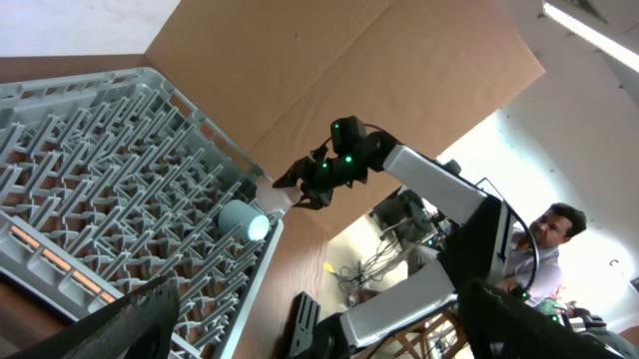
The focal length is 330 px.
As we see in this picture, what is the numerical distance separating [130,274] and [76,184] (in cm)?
17.5

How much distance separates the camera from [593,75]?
9.563ft

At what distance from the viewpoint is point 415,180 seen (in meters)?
0.53

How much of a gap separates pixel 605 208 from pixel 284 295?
3914mm

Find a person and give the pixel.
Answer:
(544, 234)

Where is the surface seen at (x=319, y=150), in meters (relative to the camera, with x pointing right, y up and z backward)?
(-0.005, 0.067, -0.718)

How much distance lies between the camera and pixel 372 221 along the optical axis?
168.98 inches

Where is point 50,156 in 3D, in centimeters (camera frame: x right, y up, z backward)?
(-38.4, 3.4, -45.3)

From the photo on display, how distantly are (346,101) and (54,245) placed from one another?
0.74 meters

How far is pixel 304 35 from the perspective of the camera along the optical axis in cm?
87.3

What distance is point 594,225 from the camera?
3.34 meters

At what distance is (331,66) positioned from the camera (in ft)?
2.93

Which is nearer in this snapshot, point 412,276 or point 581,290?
point 412,276

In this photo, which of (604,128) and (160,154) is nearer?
(160,154)

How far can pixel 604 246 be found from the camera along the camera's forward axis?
11.154 feet

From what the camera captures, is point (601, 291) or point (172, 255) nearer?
point (172, 255)

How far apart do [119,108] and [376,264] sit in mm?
3399

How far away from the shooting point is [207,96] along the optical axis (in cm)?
96.3
